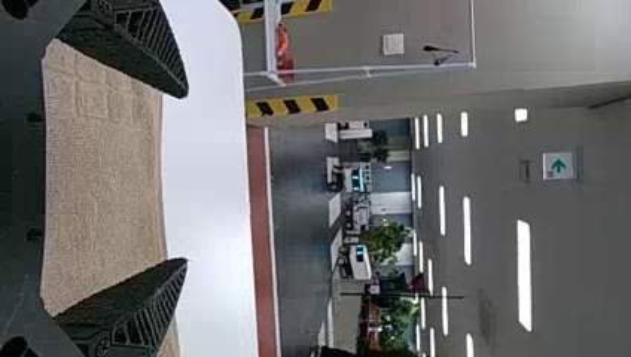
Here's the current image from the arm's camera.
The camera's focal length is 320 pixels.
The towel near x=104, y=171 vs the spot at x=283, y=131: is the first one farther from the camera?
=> No.
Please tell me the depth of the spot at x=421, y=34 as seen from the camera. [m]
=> Estimated at 1.93 meters.
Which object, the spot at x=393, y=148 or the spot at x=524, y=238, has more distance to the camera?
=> The spot at x=393, y=148 is further away.
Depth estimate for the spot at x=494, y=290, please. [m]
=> About 4.72 meters from the camera.
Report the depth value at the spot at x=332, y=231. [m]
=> About 6.88 meters.
